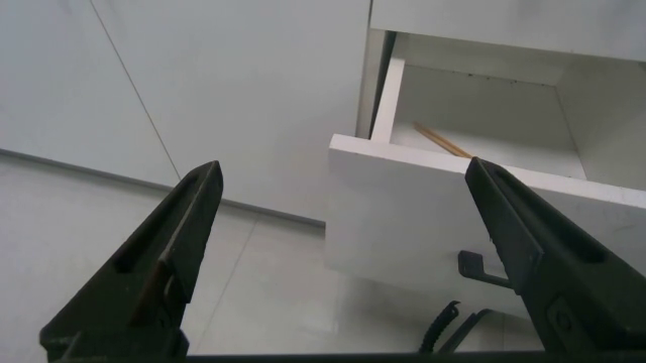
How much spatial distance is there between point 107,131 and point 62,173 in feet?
1.26

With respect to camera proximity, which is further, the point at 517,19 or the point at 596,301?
the point at 517,19

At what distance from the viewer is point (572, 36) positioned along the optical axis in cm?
30.9

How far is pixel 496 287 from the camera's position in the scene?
0.33 m

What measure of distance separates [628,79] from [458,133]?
0.21 metres

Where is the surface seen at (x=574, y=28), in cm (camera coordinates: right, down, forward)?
(23.7, -14.6, 30.4)

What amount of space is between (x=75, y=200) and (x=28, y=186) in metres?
0.15

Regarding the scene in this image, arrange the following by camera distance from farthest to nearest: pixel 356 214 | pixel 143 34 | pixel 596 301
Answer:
1. pixel 143 34
2. pixel 356 214
3. pixel 596 301

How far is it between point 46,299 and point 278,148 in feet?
1.96

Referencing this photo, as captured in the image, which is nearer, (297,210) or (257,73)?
(257,73)

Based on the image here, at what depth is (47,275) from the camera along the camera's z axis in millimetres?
702

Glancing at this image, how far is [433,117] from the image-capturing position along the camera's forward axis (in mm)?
531

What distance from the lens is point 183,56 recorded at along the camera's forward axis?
443 millimetres

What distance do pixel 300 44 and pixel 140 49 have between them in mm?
234

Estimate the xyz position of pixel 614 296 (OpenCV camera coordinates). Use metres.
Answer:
(0.062, 0.024, 0.069)

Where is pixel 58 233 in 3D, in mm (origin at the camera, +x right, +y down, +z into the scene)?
(-614, 113, 761)

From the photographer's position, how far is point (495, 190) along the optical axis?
10.9 cm

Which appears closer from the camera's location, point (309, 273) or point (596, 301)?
point (596, 301)

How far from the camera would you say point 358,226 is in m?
0.31

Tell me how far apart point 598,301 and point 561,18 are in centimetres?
33.7

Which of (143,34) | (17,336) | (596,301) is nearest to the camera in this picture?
(596,301)

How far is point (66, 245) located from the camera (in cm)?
74.2

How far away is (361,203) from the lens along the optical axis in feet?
0.95
